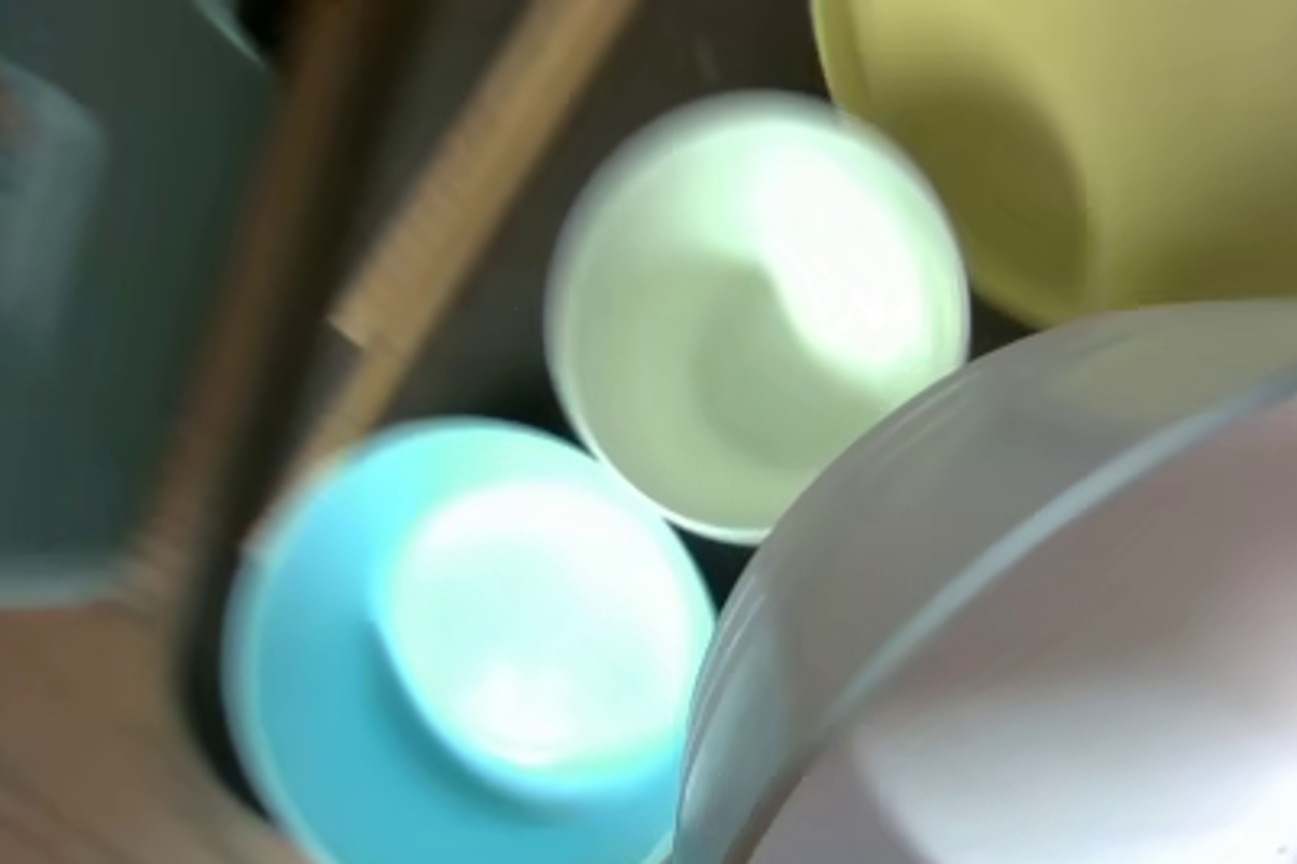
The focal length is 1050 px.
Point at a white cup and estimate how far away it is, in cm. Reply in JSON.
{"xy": [755, 309], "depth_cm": 26.5}
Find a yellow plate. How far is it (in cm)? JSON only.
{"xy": [1178, 150], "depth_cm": 24.8}
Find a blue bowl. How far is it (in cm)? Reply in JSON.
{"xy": [467, 855], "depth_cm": 26.9}
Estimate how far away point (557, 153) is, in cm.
27.4
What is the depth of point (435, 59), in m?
0.278
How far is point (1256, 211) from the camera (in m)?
0.246
